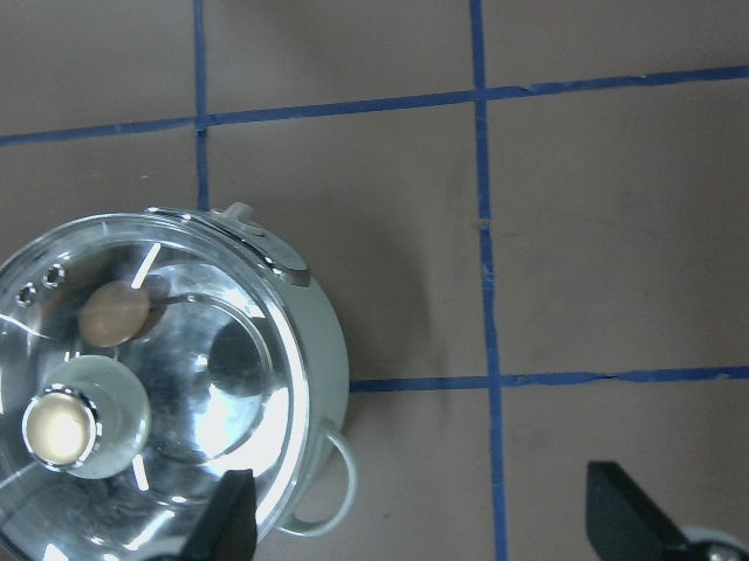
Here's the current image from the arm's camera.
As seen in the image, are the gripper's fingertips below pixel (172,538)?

No.

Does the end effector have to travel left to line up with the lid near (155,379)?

Yes.

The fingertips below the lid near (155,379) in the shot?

Yes.

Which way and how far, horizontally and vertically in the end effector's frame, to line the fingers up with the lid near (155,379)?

Left by 187 mm / down by 44 mm.

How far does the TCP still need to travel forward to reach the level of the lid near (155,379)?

262 mm.

